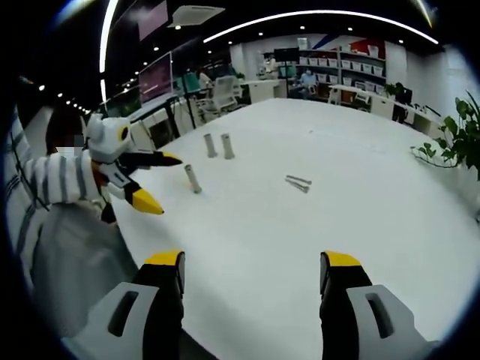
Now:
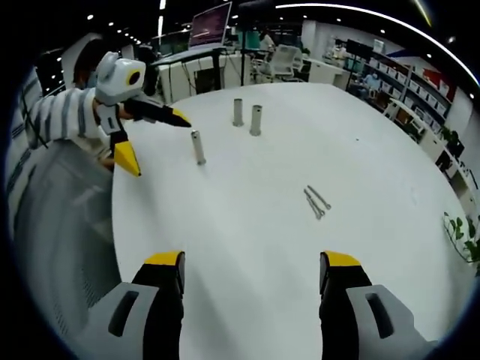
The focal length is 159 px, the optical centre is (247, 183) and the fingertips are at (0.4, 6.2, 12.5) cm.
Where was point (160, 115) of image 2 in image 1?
[153, 161]
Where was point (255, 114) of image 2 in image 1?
[225, 141]
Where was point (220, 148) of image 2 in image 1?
[208, 176]
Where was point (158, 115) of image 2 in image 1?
[151, 161]
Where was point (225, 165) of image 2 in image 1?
[217, 186]
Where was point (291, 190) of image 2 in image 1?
[275, 184]
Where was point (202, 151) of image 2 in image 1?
[196, 181]
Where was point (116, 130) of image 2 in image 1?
[127, 182]
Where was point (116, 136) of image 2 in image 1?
[129, 187]
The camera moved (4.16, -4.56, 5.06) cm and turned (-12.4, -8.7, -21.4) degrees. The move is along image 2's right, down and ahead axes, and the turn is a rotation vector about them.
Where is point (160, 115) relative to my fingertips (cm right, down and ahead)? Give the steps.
Match in image 1: (153, 161)
Lens distortion: noticeable, but triangulation still works here
Corrected for the turn = (153, 161) rotated by (12.4, 8.7, 21.4) degrees = (198, 98)
Disparity in x = 198 − 160 = 38 px
Pixels from centre = 198 − 247 = -49 px
Depth = (focal length × move right − pixels from centre × move ahead) ÷ disparity = (159 × 4.16 − (-49) × 5.06) ÷ 38 = (661.44 − (-247.94)) ÷ 38 = 909.38 ÷ 38 = 23.9 cm
Right of the camera ≈ -15.8 cm
Down from the camera ≈ -12.3 cm
Offset = (right, down, depth) − fingertips = (-15.8, -12.3, 23.9) − (0.4, 6.2, 12.5) = (-16.2, -18.5, 11.4) cm
Between the fingers? no
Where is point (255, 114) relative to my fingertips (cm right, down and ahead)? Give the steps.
Match in image 1: (225, 141)
Lens distortion: small
Corrected for the turn = (225, 141) rotated by (12.4, 8.7, 21.4) degrees = (273, 101)
Disparity in x = 273 − 255 = 18 px
Pixels from centre = 273 − 247 = 26 px
Depth = (focal length × move right − pixels from centre × move ahead) ÷ disparity = (159 × 4.16 − 26 × 5.06) ÷ 18 = (661.44 − 131.56) ÷ 18 = 529.88 ÷ 18 = 29.4 cm
Right of the camera ≈ 1.5 cm
Down from the camera ≈ -13.7 cm
Offset = (right, down, depth) − fingertips = (1.5, -13.7, 29.4) − (0.4, 6.2, 12.5) = (1.1, -19.9, 16.9) cm
Between the fingers? no
